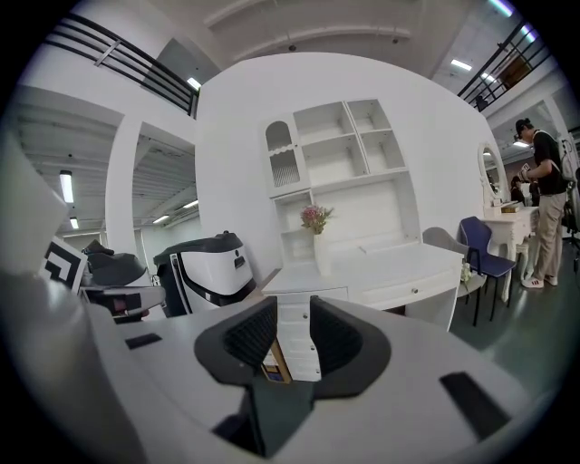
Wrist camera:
Input: What's the range from the camera to the spot at pixel column 178, row 197? Give it in inches.
Output: 114.0 inches
Input: Straight-line distance, the spot at pixel column 308, row 164 to the spot at pixel column 178, row 197? Give it in inches.
Output: 140.6 inches
Input: how far the spot at pixel column 177, row 157 from the spot at pixel column 343, row 114
Give it in inches.
Output: 93.7 inches
Input: Give the depth of the spot at pixel column 308, row 164 relative to the camera. Give it in inches.
Output: 43.5 inches
Input: Is the distance from the camera to the spot at pixel column 284, row 342 greater than the distance to the spot at pixel column 177, row 157?
Output: nope
Input: Say the depth of the spot at pixel column 290, row 246. Give it in inches.
Output: 44.2 inches
Input: How far off is the spot at pixel column 318, row 312 from whoever took this picture? Give it in inches.
Output: 2.9 inches
Input: Estimate the camera's range to the spot at pixel column 343, row 114. Give it in inches.
Output: 34.2 inches
